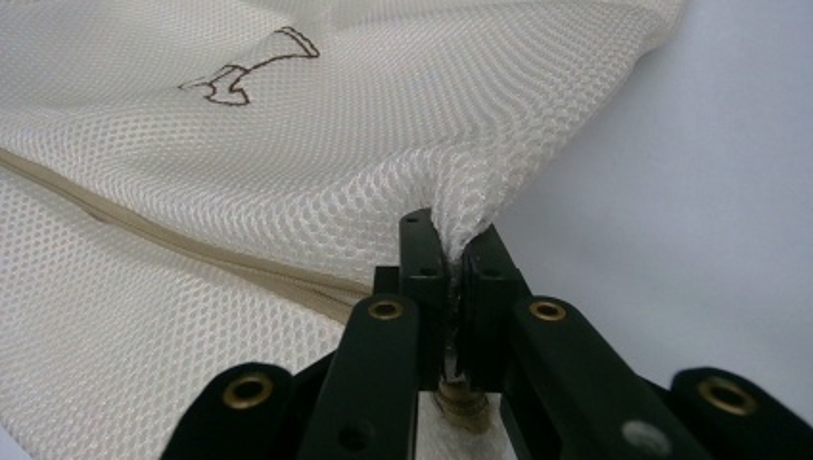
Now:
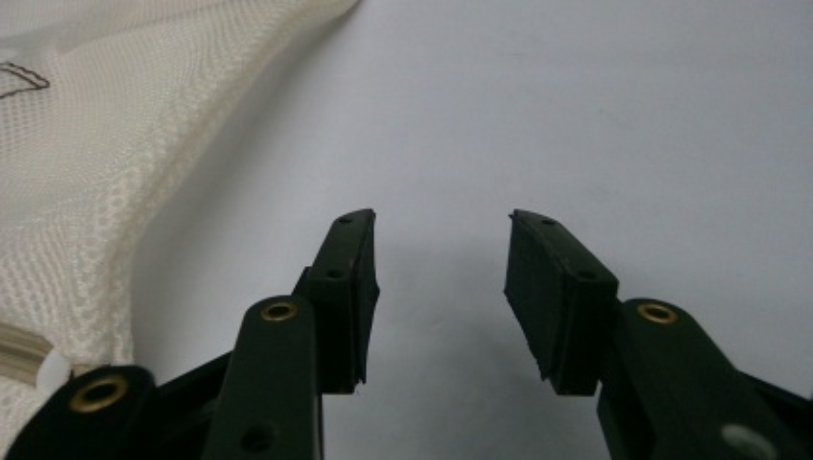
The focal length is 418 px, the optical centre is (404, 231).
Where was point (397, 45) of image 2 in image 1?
[722, 143]
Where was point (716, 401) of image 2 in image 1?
on the gripper
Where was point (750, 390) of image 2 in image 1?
on the gripper
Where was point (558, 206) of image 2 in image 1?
out of view
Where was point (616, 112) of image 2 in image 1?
out of view
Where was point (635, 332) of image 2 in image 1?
on the gripper
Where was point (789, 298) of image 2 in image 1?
out of view
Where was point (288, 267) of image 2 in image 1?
hidden
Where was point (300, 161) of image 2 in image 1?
[610, 273]
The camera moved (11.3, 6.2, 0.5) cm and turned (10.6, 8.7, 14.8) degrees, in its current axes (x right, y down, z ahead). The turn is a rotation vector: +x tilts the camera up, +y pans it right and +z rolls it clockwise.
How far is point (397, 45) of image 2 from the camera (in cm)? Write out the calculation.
Match in image 1: (722, 143)
Lens distortion: small
Corrected for the turn = (722, 143) rotated by (-10.6, -8.7, -14.8) degrees = (605, 164)
Disparity in x = 605 − 397 = 208 px
Pixels from centre = 605 − 404 = 201 px
Depth = (focal length × move right − pixels from centre × move ahead) ÷ disparity = (418 × 11.3 − 201 × 0.5) ÷ 208 = (4723.4 − 100.5) ÷ 208 = 4622.9 ÷ 208 = 22.2 cm
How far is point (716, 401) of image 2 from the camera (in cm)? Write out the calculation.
Match in image 1: it moves with the camera, so can't triangulate
Depth by eye ≈ 5.3 cm
